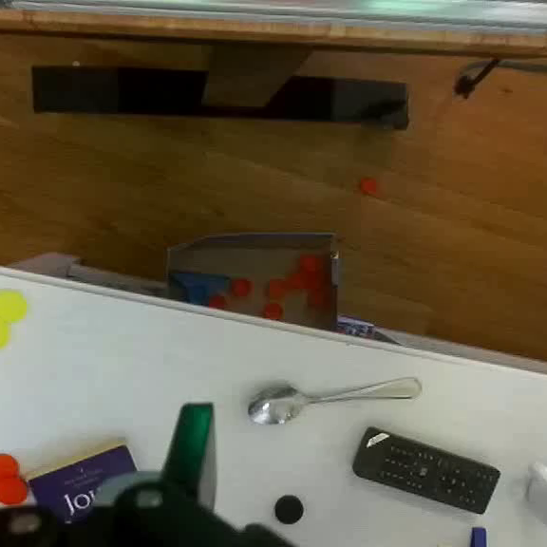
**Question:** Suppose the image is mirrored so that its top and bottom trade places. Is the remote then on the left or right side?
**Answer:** right

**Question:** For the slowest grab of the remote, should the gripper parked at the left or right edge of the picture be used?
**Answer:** left

